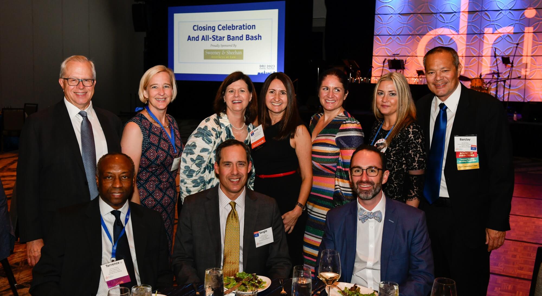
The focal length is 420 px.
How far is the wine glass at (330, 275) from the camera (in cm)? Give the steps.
Endpoints: (329, 249), (329, 295)
True size ≈ 19.1 cm
Apparent size = 295 − 249 = 46 px
Depth = focal length × true size ÷ apparent size = 420 × 19.1 ÷ 46 = 174.4 cm
